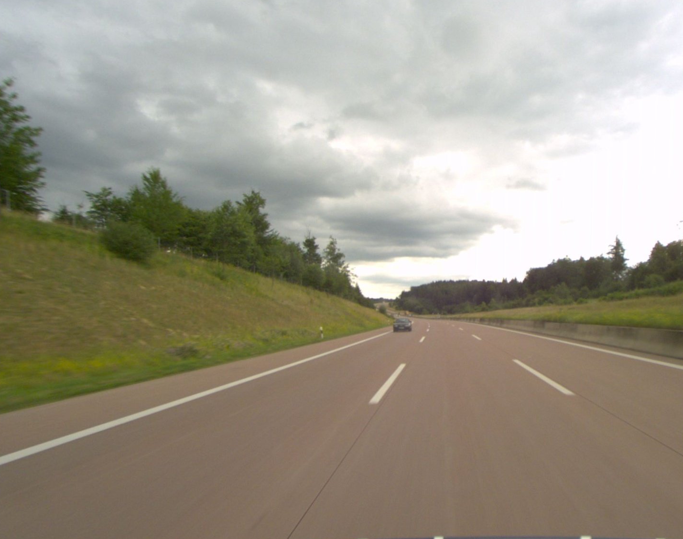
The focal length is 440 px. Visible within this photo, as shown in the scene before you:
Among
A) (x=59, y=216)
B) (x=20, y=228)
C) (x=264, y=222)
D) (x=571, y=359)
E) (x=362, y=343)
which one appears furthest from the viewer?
(x=264, y=222)

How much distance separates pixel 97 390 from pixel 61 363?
5338 mm

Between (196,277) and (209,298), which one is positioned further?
(196,277)

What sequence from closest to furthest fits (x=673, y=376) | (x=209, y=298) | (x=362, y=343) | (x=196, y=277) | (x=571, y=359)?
(x=673, y=376) → (x=571, y=359) → (x=362, y=343) → (x=209, y=298) → (x=196, y=277)

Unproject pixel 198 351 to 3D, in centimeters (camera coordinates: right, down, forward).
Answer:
(-560, 351, 1955)

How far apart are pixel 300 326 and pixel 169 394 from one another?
98.0ft

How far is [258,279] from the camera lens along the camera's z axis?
61.7 m

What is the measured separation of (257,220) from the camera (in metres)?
83.5

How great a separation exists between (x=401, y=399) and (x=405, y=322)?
34.8 m

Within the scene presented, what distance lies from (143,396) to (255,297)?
36505mm

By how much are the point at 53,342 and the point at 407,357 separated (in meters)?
12.4

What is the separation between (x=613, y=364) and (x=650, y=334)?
2.86m

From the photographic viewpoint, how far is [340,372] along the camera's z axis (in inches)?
524

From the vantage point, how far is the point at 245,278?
5678 centimetres

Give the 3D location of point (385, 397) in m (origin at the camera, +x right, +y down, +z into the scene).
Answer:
(0.95, 2.60, 8.65)

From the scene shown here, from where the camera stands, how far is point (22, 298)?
20.6 metres

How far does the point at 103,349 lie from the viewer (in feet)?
52.0

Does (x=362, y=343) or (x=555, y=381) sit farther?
(x=362, y=343)

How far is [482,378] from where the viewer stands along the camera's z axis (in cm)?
1028

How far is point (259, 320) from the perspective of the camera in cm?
3723

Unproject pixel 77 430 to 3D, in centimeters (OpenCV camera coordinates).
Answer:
(-409, 266, 790)

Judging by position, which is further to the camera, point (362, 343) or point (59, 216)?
point (59, 216)

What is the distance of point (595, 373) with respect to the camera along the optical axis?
975cm
